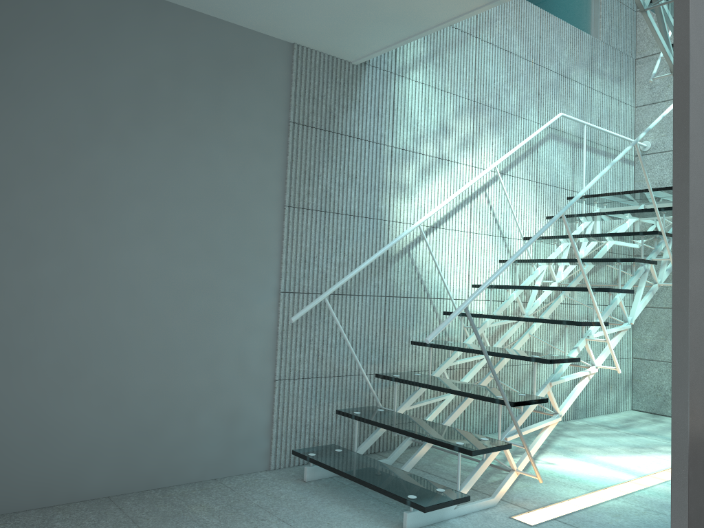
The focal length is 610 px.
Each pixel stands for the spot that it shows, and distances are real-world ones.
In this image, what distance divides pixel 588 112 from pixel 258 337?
10.3ft

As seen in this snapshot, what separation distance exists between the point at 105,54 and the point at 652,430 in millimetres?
3917

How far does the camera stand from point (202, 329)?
8.52 feet

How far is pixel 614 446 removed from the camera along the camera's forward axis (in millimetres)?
3540

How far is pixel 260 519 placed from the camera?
7.16ft

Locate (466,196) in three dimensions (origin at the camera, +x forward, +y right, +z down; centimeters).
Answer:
(365, 69, -28)

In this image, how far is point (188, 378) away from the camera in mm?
2553

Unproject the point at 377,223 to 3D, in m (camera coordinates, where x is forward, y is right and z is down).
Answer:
(3.21, 0.13, -0.10)

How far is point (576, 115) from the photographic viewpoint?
14.5ft

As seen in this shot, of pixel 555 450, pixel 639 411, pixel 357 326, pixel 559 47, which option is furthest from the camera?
pixel 639 411

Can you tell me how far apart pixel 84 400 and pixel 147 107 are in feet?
3.85

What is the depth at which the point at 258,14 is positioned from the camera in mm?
2638

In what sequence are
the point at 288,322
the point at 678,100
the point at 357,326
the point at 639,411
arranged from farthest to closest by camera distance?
1. the point at 639,411
2. the point at 357,326
3. the point at 288,322
4. the point at 678,100

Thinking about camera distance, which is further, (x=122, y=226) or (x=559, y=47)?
(x=559, y=47)

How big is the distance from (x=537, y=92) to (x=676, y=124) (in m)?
3.25

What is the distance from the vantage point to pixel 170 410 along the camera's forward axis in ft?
8.20

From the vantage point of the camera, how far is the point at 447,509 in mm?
2258

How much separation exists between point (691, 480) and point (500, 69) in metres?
3.28

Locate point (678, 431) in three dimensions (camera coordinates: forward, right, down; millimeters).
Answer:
(1016, 544, 314)

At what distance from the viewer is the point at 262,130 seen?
9.23 ft

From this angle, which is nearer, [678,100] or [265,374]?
[678,100]

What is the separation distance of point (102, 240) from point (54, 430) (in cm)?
72
